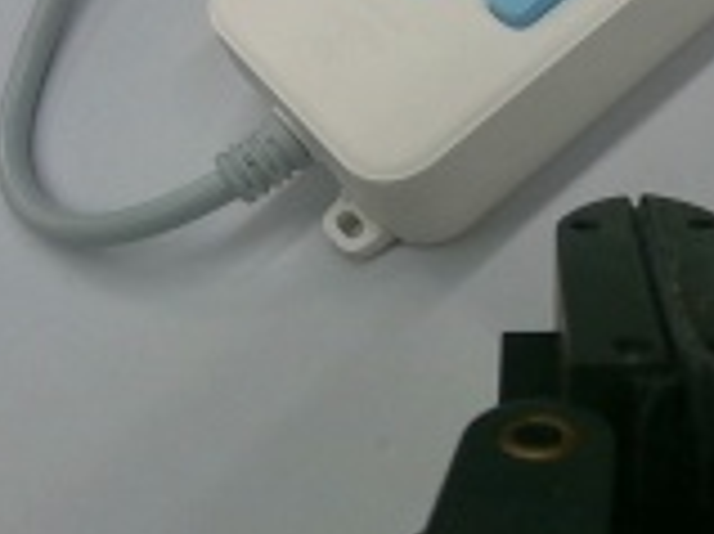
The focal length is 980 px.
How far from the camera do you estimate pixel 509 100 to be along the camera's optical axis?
176 millimetres

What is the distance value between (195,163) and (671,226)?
0.459ft

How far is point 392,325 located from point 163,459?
5.1 centimetres

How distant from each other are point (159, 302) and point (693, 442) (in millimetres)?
155

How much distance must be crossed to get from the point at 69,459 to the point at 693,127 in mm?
142

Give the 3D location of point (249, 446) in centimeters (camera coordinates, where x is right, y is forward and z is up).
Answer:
(-1.9, 19.7, -3.4)

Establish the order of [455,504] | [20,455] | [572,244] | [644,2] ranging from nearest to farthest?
1. [455,504]
2. [572,244]
3. [644,2]
4. [20,455]

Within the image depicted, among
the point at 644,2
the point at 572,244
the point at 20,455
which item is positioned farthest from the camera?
the point at 20,455

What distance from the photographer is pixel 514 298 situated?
191 millimetres

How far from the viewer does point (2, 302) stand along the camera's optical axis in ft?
0.759

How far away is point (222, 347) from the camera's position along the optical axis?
0.208 m

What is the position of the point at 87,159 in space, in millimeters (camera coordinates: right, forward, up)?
(-60, 241, 25)

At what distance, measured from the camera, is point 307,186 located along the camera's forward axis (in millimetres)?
218

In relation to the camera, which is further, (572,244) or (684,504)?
(572,244)

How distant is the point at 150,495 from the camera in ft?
0.653

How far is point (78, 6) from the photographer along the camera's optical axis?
0.869ft

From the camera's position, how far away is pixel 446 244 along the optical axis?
0.659 ft

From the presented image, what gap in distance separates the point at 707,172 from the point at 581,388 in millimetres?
122

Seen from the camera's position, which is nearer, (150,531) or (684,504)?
(684,504)

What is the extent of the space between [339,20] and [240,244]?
5.3 cm

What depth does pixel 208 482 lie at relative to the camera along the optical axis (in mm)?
196

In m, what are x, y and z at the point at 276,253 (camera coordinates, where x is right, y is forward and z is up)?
(-0.016, 0.213, 0.003)

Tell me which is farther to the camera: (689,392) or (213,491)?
(213,491)
